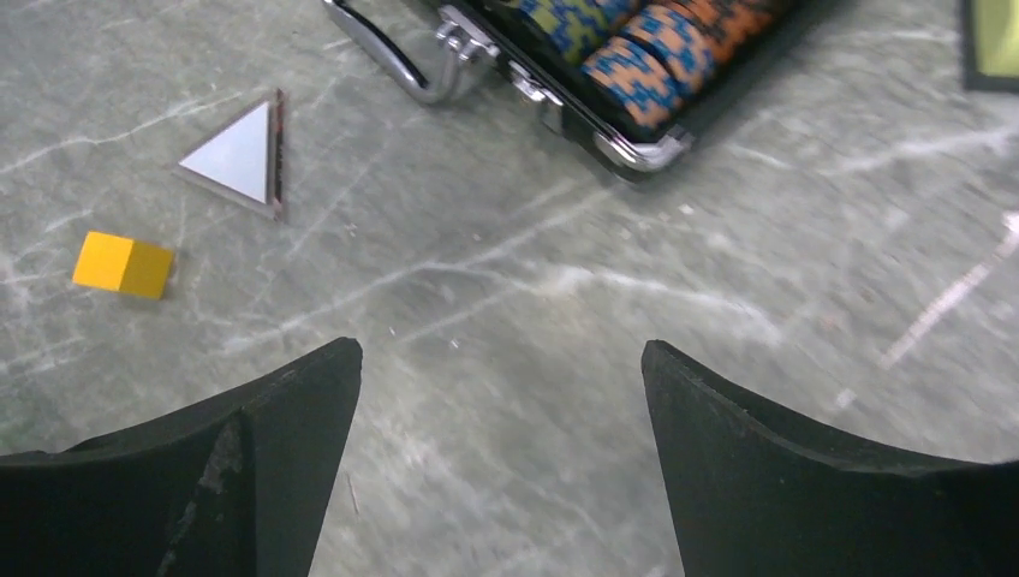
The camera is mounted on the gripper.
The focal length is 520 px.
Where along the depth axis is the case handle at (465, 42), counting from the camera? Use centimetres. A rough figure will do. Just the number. 23
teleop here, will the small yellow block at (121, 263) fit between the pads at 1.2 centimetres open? No
